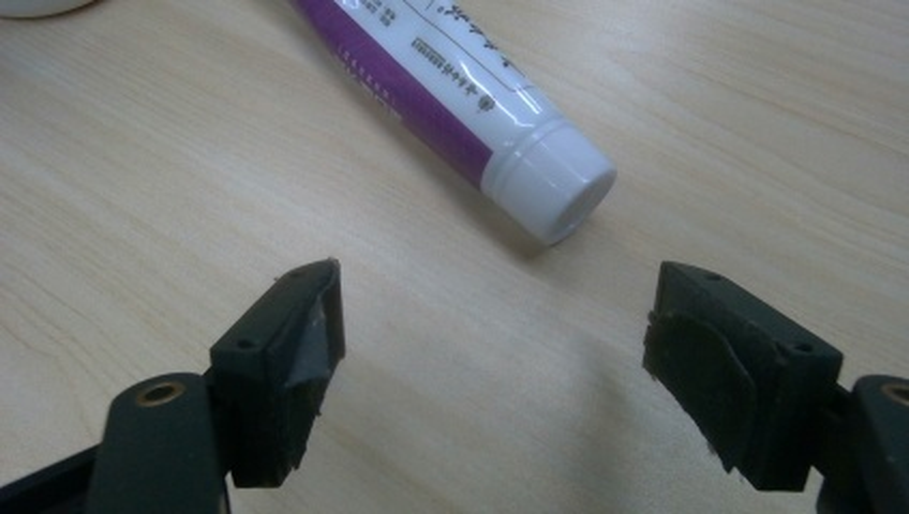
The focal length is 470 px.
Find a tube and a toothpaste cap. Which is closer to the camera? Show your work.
Tube: pixel (412, 48), depth: about 13.4 cm
Toothpaste cap: pixel (554, 187), depth: about 11.4 cm
Depths: 11.4 < 13.4
Closer: toothpaste cap
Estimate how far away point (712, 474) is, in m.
0.110
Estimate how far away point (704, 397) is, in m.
0.078
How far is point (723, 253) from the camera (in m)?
0.135
